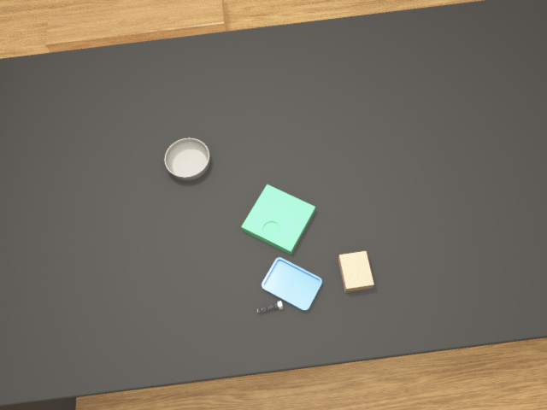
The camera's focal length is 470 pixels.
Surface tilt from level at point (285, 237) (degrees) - 0 degrees
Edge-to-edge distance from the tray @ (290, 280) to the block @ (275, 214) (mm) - 20 mm
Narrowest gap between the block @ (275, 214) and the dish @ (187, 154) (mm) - 149 mm
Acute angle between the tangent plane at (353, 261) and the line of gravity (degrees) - 90 degrees
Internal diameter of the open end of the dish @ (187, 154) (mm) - 104 mm
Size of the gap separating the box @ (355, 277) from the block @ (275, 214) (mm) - 98 mm
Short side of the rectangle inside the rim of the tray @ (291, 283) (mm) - 72 mm
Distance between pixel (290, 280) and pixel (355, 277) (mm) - 143 mm
